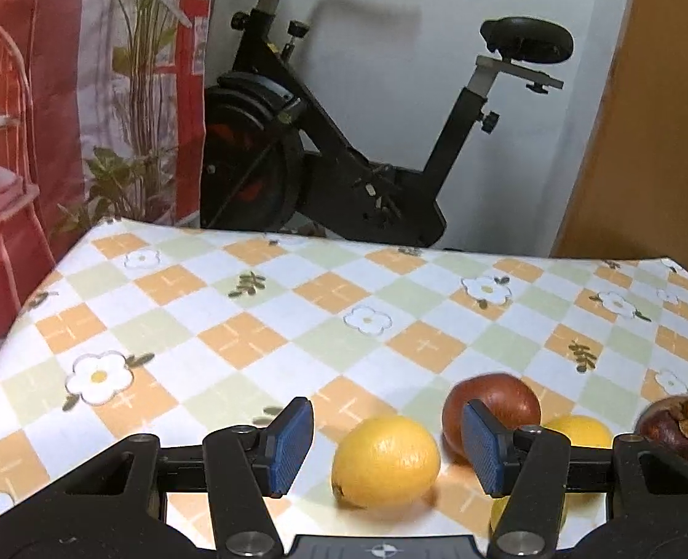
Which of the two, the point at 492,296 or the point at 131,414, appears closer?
the point at 131,414

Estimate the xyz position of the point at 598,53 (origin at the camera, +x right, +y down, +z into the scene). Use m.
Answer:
(0.650, -0.607, 0.972)

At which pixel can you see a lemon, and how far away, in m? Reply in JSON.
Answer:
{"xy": [385, 462], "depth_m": 0.219}

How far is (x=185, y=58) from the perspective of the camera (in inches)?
34.86

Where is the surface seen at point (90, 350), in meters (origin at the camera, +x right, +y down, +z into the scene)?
(-0.197, 0.052, 0.314)

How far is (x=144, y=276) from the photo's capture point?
40.6 cm

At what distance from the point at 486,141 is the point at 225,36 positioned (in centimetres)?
82.7

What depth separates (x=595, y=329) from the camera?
415 mm

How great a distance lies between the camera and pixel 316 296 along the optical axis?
16.25 inches

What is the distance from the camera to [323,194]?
1165mm

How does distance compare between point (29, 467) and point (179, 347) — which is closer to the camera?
point (29, 467)

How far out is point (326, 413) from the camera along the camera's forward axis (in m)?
0.297

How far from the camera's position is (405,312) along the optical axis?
408 mm

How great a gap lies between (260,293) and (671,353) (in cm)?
42.1

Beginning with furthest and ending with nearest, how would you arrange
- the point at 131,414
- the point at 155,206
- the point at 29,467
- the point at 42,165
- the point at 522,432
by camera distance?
the point at 155,206, the point at 42,165, the point at 131,414, the point at 29,467, the point at 522,432

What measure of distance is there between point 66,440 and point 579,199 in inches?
27.99

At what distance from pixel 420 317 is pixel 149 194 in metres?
0.756

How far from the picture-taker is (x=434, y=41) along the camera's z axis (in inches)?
43.15
